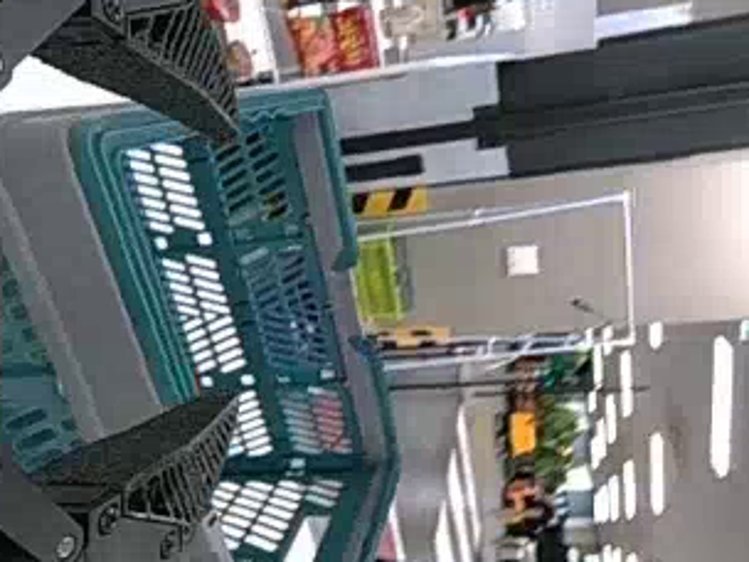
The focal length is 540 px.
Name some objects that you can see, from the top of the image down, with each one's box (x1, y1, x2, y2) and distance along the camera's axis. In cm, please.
red snack bag: [330, 5, 379, 71]; 146.2 cm
red snack bag: [288, 17, 340, 76]; 142.2 cm
teal plastic shopping basket: [69, 91, 399, 562]; 56.4 cm
ceiling light: [604, 394, 618, 444]; 706.2 cm
ceiling light: [609, 473, 621, 523]; 701.1 cm
ceiling light: [594, 486, 611, 525]; 709.4 cm

